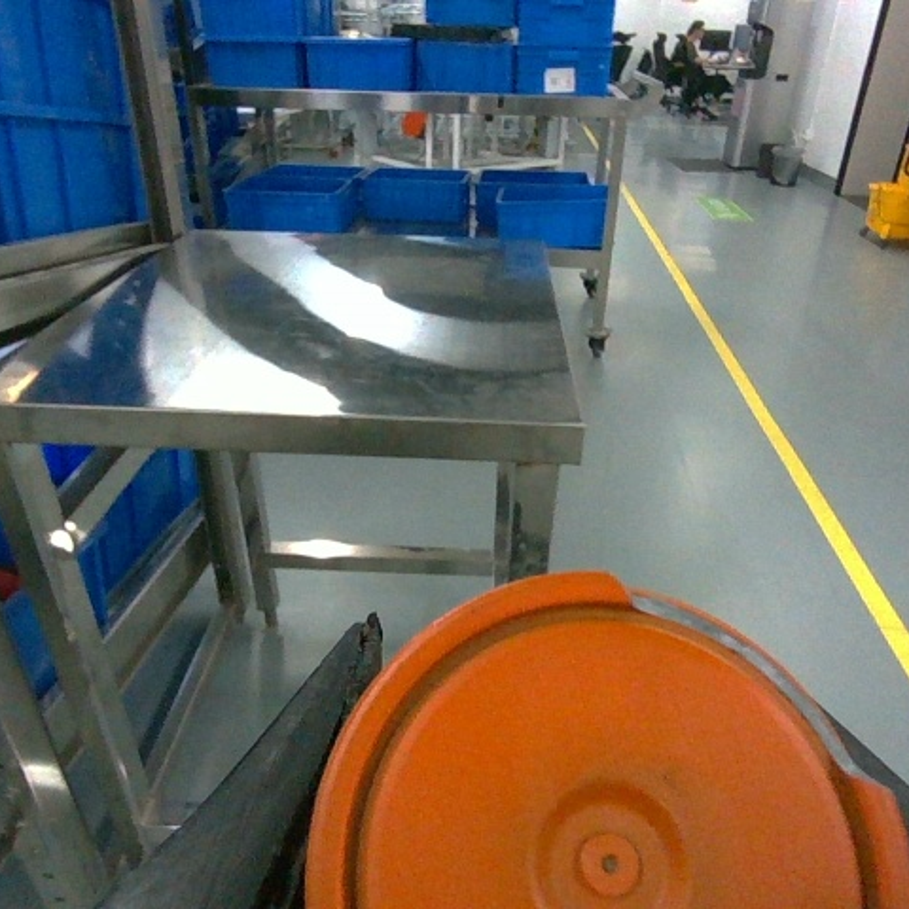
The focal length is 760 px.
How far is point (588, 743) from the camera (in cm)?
6.3
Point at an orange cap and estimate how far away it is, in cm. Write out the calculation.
Position in the image: (595, 758)
Opposite edges: (338, 739), (839, 739)
Apparent size = 839 - 338 = 501 px
Physical size ≈ 4.4 cm
Distance = focal length · physical size / apparent size = 760 · 4.4 / 501 = 6.7 cm
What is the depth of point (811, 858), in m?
0.063
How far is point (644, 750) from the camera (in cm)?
6.3
